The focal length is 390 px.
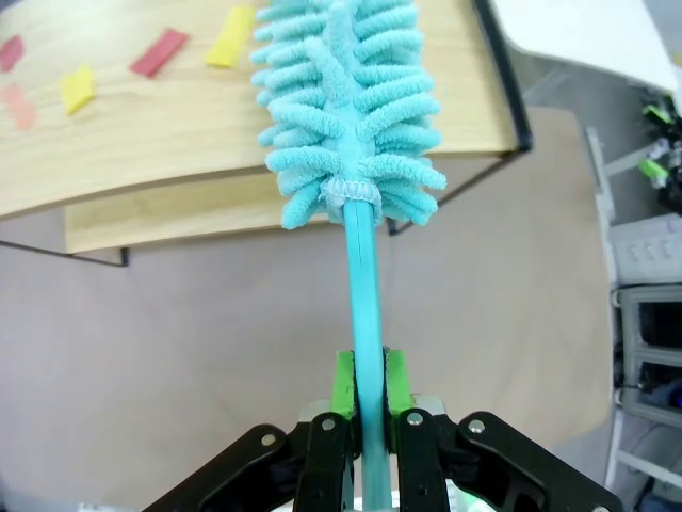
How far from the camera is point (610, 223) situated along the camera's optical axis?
5.406ft

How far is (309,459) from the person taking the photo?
0.304 ft

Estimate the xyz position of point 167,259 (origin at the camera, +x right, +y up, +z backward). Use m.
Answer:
(-0.253, 0.004, -0.515)

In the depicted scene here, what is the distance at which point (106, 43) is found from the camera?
0.623 feet

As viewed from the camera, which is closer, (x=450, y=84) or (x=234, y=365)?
(x=450, y=84)

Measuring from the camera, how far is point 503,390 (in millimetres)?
564

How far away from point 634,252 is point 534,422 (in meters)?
1.449

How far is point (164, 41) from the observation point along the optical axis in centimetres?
19.5

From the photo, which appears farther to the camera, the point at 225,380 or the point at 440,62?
the point at 225,380

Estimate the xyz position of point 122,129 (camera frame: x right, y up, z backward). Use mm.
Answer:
(-128, 76, -188)

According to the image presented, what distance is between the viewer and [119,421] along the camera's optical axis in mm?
488

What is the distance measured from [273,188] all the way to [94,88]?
0.691 ft

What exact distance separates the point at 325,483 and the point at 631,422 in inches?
94.49

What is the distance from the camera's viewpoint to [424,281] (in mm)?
559

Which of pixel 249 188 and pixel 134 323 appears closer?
pixel 249 188

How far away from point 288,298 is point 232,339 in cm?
9.9

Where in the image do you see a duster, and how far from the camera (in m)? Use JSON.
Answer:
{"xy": [346, 128], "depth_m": 0.130}

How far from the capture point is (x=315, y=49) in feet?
0.420
